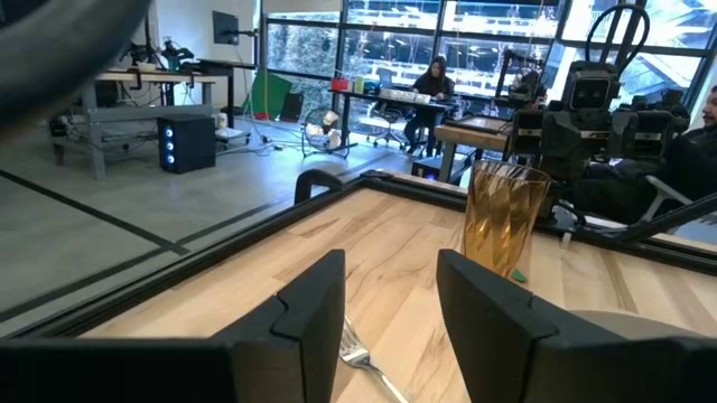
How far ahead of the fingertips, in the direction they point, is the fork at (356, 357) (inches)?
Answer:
6.5 inches ahead.
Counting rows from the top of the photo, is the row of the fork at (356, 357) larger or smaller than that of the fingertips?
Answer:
The row number is larger for the fork at (356, 357).
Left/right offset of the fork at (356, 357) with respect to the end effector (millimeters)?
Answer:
About 15 millimeters to the left.
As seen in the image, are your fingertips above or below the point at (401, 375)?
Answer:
The fingertips appear above the point at (401, 375) in the image.
